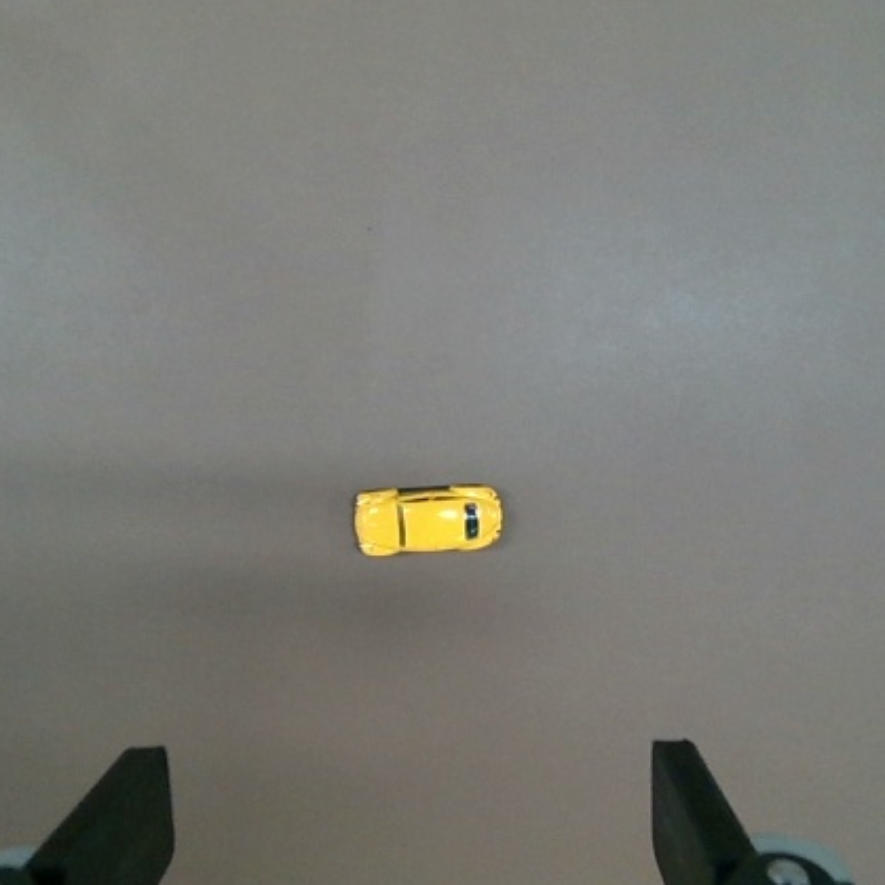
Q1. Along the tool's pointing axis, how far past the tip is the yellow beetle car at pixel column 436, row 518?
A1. about 40.4 cm

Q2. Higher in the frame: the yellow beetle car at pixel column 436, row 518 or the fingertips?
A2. the yellow beetle car at pixel column 436, row 518

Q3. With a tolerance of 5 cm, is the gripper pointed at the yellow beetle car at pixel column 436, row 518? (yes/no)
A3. yes

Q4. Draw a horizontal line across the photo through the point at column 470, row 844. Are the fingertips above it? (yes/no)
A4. yes

